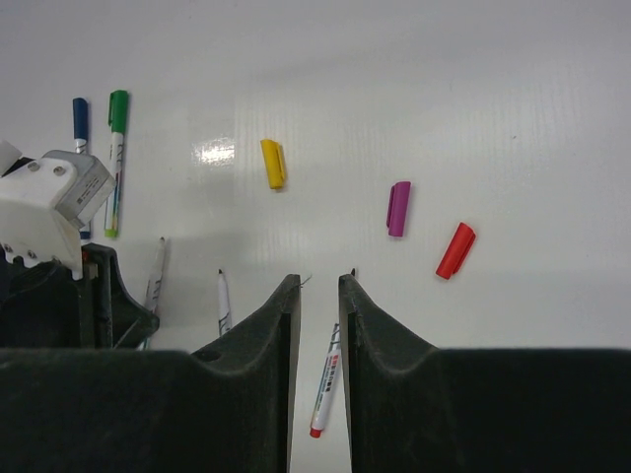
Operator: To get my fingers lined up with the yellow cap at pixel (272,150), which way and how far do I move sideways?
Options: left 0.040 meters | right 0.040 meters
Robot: left 0.040 meters
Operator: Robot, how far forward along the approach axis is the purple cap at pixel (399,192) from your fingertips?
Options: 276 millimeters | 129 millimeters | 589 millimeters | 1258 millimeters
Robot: 129 millimeters
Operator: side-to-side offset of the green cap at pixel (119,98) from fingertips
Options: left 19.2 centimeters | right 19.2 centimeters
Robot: left 19.2 centimeters
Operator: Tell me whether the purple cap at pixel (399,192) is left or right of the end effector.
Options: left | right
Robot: right
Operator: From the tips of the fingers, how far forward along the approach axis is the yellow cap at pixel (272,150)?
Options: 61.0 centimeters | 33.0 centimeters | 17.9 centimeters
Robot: 17.9 centimeters
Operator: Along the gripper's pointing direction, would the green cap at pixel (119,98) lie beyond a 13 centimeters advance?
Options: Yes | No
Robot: Yes
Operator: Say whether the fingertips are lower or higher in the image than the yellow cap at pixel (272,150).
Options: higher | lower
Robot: lower
